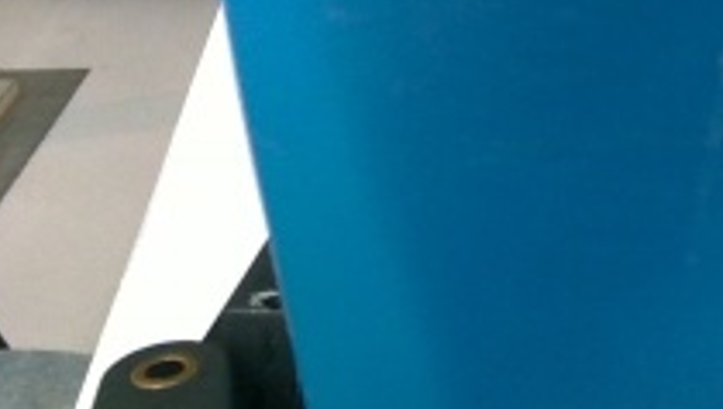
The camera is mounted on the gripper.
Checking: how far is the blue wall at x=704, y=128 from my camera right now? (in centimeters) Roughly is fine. 4 cm.
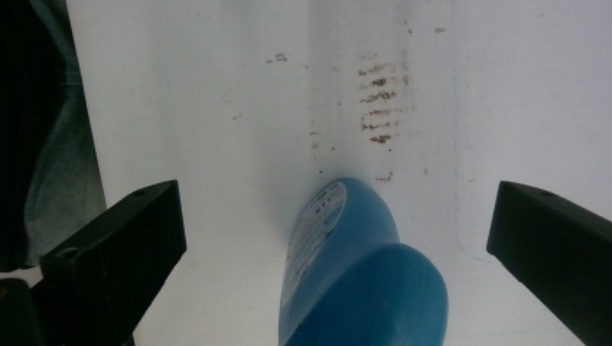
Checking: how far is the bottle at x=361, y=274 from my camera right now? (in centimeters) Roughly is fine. 9 cm.
